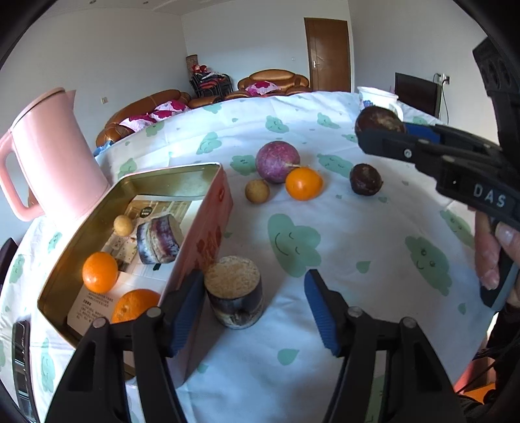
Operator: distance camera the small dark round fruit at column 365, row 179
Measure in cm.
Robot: 19.0 centimetres.
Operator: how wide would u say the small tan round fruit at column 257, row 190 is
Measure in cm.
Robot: 2.5 centimetres.
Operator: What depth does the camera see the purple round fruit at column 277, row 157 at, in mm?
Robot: 205 millimetres.
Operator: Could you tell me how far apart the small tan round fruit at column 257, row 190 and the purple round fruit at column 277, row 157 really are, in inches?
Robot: 1.7 inches.
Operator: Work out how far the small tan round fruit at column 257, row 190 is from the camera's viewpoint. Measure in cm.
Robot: 19.8 centimetres.
